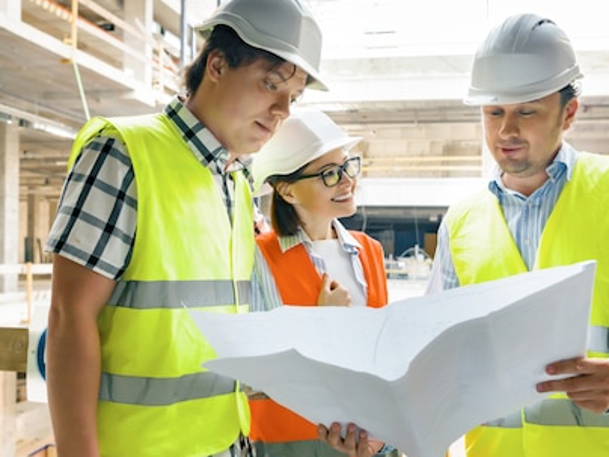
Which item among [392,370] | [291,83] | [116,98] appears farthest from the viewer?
[116,98]

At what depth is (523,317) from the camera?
707mm

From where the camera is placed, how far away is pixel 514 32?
3.87ft

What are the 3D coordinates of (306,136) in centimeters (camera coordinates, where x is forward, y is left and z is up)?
(162, -1, 23)

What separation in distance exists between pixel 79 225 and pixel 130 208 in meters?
0.08

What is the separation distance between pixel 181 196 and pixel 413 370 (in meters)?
0.56

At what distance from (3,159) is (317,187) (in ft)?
33.3

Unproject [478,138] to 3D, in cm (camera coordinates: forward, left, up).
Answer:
(876, -248, 129)

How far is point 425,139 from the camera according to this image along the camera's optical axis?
989 centimetres

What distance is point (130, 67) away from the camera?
34.3 feet

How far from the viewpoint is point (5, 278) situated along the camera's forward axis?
10023 millimetres

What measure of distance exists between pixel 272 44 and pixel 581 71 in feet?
1.97

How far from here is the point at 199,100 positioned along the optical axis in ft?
3.96

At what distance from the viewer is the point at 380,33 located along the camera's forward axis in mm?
9390

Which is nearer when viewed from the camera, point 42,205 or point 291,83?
point 291,83

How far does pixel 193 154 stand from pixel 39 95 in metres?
9.22

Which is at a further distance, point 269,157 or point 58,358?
point 269,157

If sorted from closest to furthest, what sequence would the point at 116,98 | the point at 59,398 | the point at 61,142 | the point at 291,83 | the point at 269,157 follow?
the point at 59,398, the point at 291,83, the point at 269,157, the point at 116,98, the point at 61,142

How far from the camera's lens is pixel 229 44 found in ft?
3.75

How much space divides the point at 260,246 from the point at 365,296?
288 millimetres

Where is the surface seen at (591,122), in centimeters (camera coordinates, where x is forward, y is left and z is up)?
(1215, -577, 213)

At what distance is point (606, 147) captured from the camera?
13.1 m

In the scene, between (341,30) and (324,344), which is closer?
(324,344)
